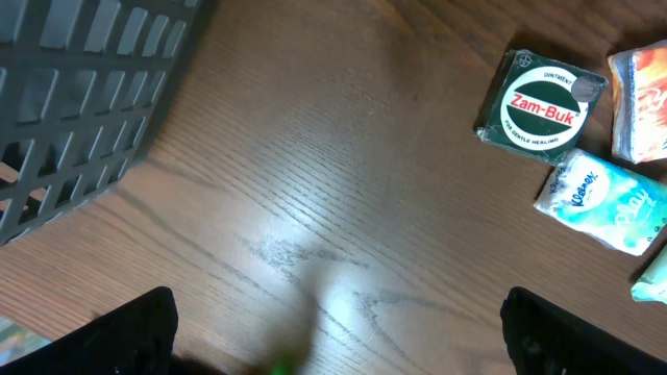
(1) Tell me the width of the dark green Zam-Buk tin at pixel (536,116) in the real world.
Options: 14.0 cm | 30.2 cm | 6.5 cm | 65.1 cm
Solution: 6.5 cm
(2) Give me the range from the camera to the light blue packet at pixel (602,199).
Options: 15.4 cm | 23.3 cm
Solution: 23.3 cm
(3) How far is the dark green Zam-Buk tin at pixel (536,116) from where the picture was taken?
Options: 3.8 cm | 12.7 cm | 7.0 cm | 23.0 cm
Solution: 23.0 cm
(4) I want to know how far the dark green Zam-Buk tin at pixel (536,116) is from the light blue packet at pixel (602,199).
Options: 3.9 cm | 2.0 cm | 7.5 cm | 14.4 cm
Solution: 7.5 cm
